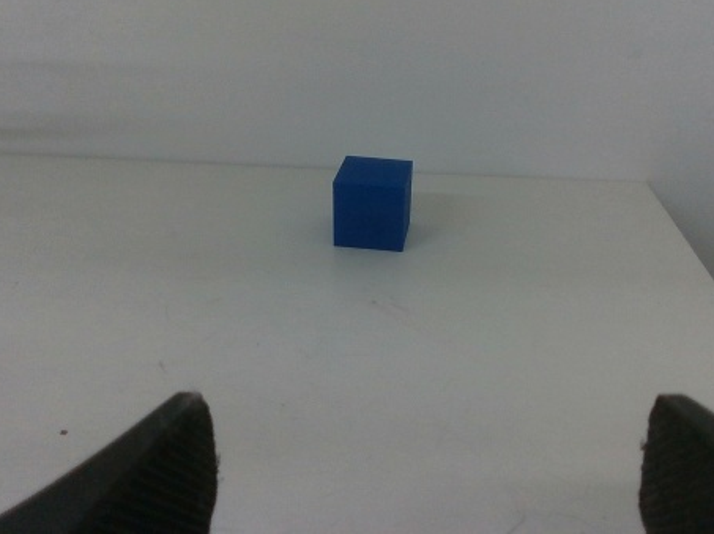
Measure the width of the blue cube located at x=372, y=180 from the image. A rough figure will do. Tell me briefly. The real-world width of the blue cube located at x=372, y=180 is close to 5 cm.
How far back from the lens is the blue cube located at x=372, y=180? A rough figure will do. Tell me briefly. The blue cube located at x=372, y=180 sits 49 cm from the camera.
